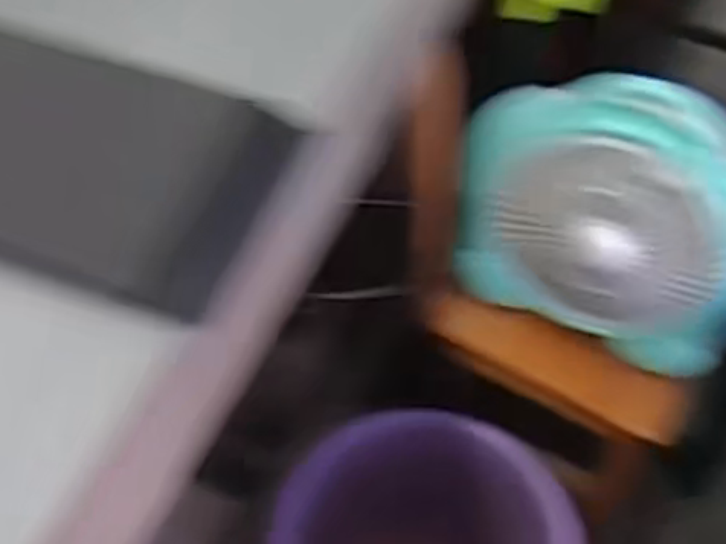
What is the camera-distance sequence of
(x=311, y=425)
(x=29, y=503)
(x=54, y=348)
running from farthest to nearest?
(x=311, y=425), (x=54, y=348), (x=29, y=503)

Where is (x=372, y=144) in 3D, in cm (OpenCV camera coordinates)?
(0.7, -9.2, 70.4)

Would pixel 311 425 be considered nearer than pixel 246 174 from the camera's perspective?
No

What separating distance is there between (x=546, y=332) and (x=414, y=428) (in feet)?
0.617

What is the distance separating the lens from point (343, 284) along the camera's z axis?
1.067m

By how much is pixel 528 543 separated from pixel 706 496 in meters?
0.344

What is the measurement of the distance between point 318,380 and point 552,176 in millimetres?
390

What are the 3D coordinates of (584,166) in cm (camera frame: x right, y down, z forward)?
(17.1, -8.1, 75.9)

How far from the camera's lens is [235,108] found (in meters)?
0.569

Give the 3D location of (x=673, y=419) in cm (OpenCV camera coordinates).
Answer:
(25.8, 12.3, 82.4)

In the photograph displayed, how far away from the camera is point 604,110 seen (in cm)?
73.1

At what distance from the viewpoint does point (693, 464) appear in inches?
45.72

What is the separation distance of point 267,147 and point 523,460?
0.486 m

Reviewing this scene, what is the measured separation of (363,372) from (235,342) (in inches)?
20.67

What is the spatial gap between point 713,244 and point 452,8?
0.876 feet

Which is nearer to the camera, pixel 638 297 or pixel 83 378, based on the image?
pixel 83 378

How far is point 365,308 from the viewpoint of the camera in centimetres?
104.6

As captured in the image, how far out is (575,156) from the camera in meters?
0.759

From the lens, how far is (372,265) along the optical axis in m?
1.068

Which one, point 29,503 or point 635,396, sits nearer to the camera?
point 29,503

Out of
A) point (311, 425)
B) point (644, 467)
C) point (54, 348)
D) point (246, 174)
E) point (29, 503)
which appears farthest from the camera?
point (644, 467)

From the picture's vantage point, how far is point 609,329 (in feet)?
2.681

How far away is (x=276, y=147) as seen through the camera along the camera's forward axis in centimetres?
56.9
